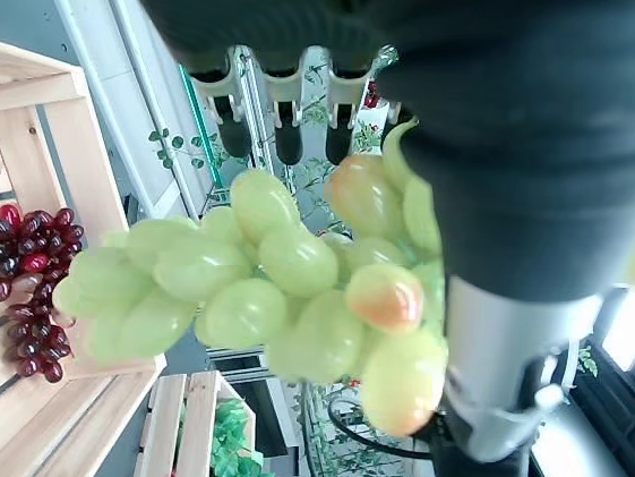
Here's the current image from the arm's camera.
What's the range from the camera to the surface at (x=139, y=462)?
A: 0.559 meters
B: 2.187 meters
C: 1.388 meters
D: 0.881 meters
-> A
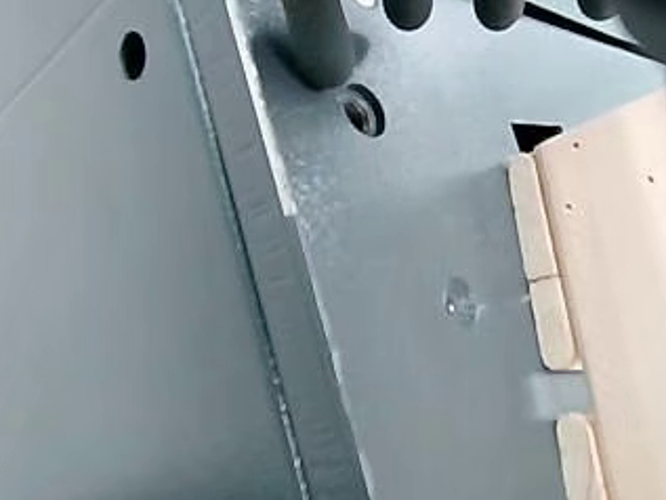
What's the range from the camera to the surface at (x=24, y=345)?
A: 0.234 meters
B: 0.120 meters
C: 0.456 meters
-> A
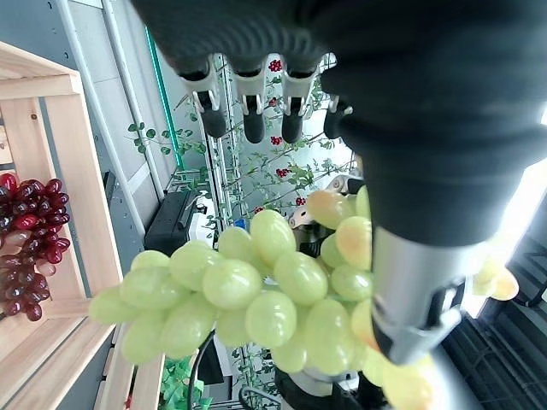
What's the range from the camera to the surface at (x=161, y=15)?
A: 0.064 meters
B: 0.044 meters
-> A
